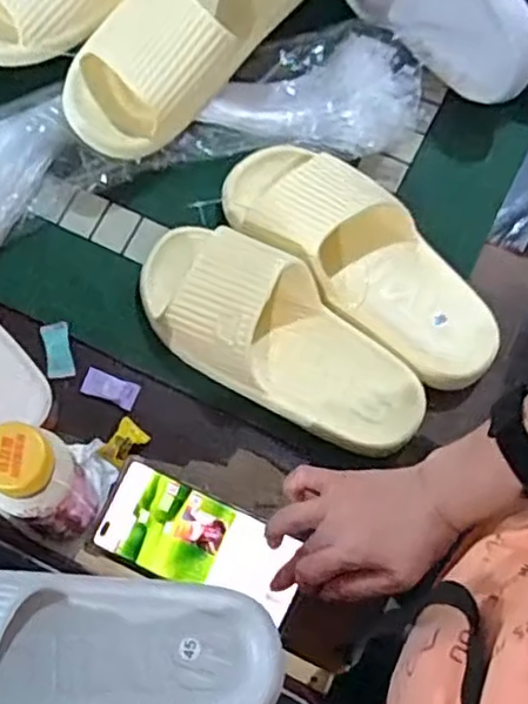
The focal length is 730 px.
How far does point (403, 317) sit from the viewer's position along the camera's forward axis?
1.997 ft

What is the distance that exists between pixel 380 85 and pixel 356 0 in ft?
0.294

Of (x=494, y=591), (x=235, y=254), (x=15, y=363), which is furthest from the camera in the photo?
(x=235, y=254)

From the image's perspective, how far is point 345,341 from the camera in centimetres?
59.0

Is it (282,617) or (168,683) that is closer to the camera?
(168,683)

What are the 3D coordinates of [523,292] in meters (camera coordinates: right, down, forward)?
(0.210, -0.044, 0.646)

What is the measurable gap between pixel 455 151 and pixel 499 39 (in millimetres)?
85

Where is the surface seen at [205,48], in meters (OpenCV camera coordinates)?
(-0.049, -0.226, 0.596)

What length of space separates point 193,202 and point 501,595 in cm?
39.9

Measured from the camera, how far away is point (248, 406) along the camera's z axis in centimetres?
58.7

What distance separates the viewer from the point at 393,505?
1.643 feet

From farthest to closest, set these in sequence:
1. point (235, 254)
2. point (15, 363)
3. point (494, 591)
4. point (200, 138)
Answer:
point (200, 138)
point (235, 254)
point (15, 363)
point (494, 591)

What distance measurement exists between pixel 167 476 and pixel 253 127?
1.005ft

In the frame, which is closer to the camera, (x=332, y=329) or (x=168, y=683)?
(x=168, y=683)

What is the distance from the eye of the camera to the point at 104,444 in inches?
22.25

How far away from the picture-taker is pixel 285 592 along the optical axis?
1.764 feet

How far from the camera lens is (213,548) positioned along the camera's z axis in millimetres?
545

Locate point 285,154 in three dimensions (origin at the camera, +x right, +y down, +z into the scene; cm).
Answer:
(1.3, -15.7, 63.8)

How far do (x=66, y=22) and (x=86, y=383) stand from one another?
306mm

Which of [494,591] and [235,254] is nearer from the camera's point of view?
[494,591]

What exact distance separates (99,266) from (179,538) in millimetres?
238

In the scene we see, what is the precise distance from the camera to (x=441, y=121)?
668 mm

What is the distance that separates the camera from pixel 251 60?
0.677m
